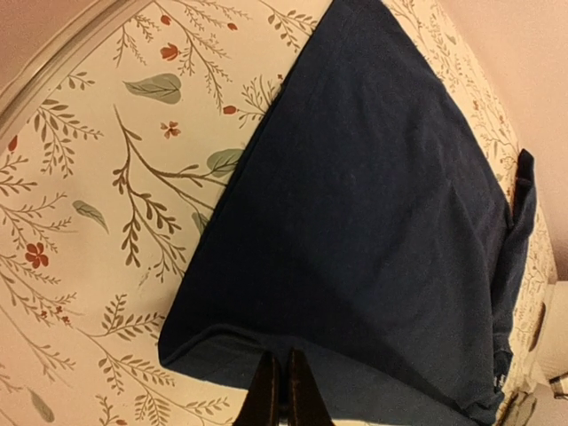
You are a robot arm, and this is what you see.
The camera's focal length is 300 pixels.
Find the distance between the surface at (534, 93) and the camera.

I'd estimate 13.0 in.

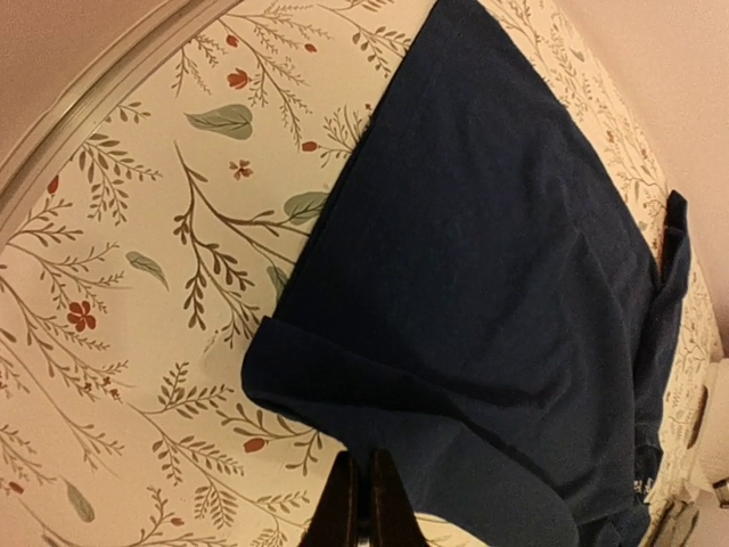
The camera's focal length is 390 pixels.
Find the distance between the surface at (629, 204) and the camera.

I'd estimate 13.3 in.

